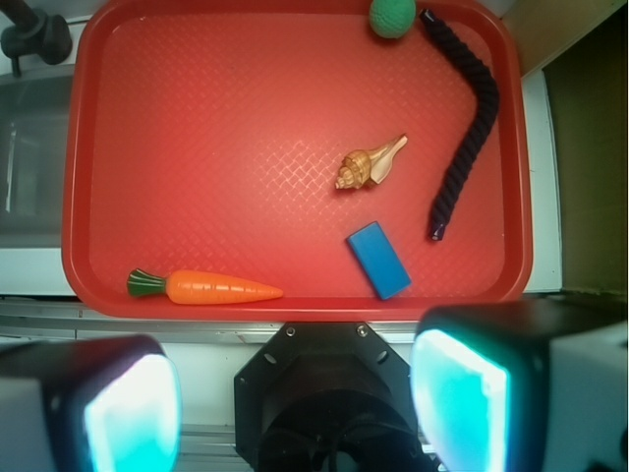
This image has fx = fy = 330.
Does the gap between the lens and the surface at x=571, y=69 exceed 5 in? Yes
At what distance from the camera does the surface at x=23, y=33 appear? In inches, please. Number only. 10.5
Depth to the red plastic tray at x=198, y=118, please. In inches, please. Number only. 11.5
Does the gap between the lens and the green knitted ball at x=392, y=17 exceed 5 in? Yes
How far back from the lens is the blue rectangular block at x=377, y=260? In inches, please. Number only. 11.0
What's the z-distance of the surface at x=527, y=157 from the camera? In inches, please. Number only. 11.4
